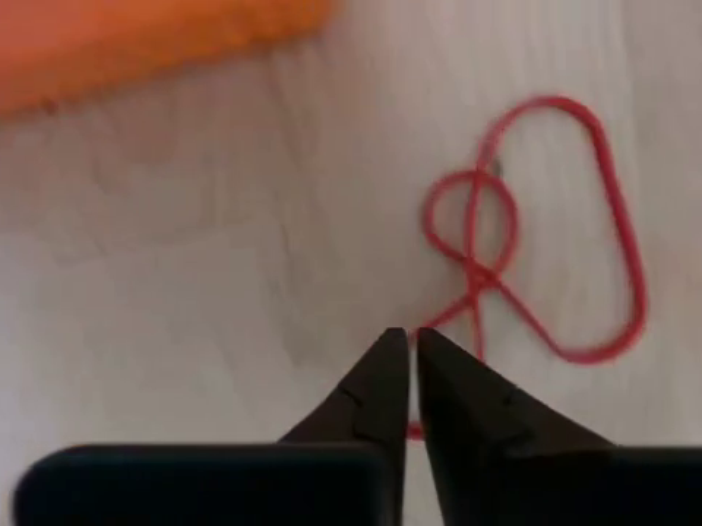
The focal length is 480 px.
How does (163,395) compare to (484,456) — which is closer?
(484,456)

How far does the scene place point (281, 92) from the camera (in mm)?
107

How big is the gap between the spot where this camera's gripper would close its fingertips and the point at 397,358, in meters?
0.02

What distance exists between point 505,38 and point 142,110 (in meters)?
0.08

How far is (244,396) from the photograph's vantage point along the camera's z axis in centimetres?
12.2

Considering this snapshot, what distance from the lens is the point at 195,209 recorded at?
112 millimetres

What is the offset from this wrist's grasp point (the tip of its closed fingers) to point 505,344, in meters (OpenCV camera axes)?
(0.026, 0.002, 0.012)

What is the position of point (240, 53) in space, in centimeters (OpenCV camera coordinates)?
(-2.4, -4.6, 10.5)

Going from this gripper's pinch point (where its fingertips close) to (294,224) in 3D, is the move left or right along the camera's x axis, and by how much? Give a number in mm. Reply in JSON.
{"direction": "left", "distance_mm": 27}

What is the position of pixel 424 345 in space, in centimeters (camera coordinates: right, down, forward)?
(1.5, 1.7, 9.5)

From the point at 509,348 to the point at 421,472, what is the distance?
41mm

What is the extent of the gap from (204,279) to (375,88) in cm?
6.1

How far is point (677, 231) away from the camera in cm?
11.6

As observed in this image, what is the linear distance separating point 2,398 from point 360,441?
110 mm

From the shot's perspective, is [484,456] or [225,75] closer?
[484,456]

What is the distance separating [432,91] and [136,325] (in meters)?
0.09

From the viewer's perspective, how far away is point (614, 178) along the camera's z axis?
0.368 ft

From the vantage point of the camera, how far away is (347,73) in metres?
0.11

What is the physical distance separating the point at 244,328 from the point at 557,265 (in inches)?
3.15

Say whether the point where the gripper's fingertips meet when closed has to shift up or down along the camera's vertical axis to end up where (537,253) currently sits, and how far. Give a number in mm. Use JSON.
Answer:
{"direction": "up", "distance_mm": 21}

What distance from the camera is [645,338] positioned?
0.399 feet

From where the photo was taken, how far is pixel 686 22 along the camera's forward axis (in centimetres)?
10.7

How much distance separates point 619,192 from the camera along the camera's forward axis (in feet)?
0.37

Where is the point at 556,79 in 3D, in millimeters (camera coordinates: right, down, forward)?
(48, -43, 109)

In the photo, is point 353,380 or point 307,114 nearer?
point 353,380
